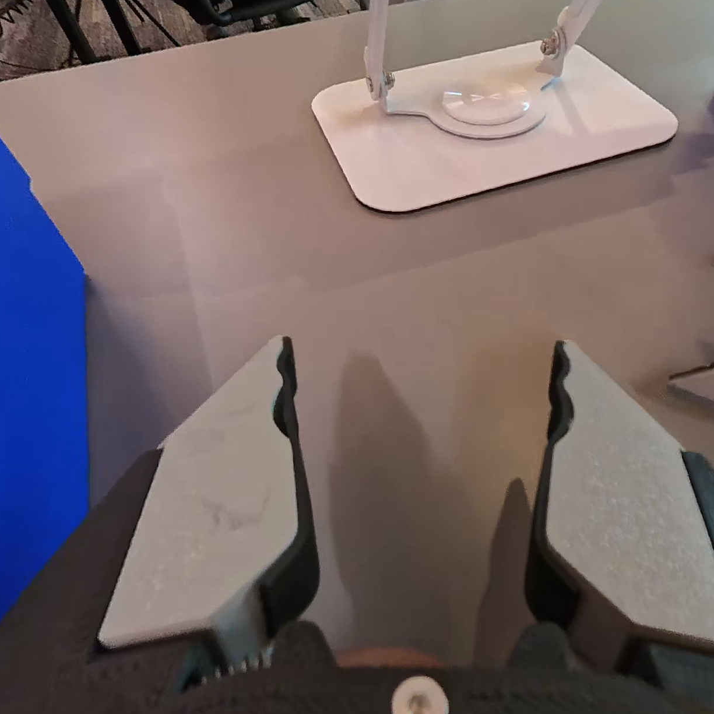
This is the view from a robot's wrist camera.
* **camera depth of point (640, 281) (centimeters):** 22
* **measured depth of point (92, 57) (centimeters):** 218
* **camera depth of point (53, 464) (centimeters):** 18
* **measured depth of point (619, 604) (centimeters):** 6
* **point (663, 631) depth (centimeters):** 5
